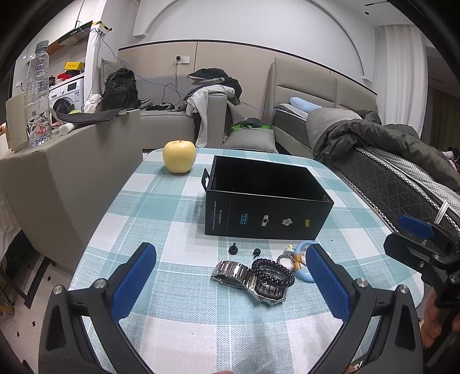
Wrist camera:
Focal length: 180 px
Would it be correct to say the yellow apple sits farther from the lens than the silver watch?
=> yes
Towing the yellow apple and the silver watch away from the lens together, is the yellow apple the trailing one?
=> no
